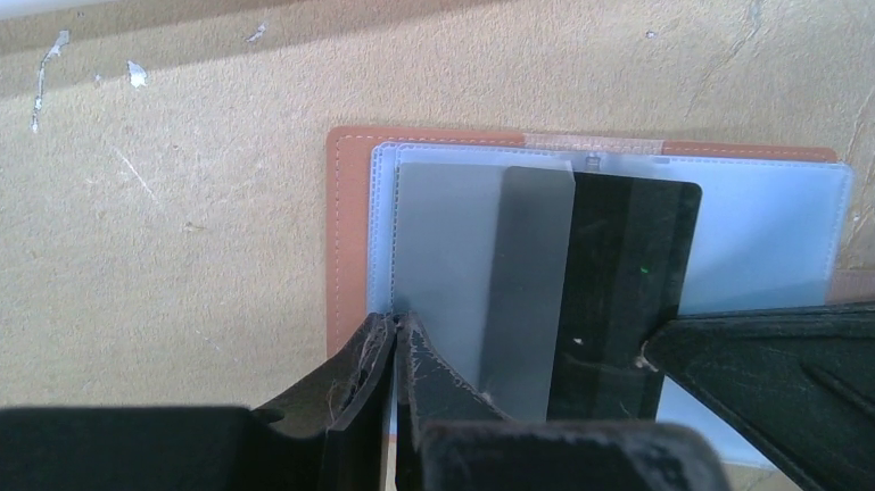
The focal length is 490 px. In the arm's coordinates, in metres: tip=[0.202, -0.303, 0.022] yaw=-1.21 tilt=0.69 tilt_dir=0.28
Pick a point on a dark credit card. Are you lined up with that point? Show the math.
Dark credit card: pixel (625, 282)
Going straight down, the gripper lands at: (393, 313)
Error right in the picture ≈ 0.070 m
Error up in the picture ≈ 0.013 m
Picture right, in the arm's axes = (cos(yaw), sin(yaw)) = (cos(-1.21), sin(-1.21)) = (0.353, -0.936)
Picture up, in the arm's axes = (-sin(yaw), cos(yaw)) = (0.936, 0.353)
Move = error right × picture right + error up × picture up = 0.070 × (0.353, -0.936) + 0.013 × (0.936, 0.353) = (0.037, -0.061) m
New position = tip + move = (0.202, -0.303) + (0.037, -0.061) = (0.239, -0.364) m
Length of the move = √(0.037² + (-0.061)²) = 0.071 m
Lined up (within 0.02 m)? 0.071 ≥ 0.02, so no
